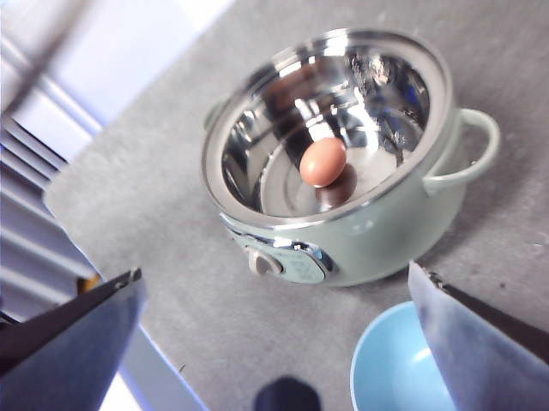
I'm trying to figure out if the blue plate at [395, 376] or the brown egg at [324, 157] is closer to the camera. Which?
blue plate
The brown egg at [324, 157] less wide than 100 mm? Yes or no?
yes
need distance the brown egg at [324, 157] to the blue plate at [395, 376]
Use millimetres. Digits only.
206
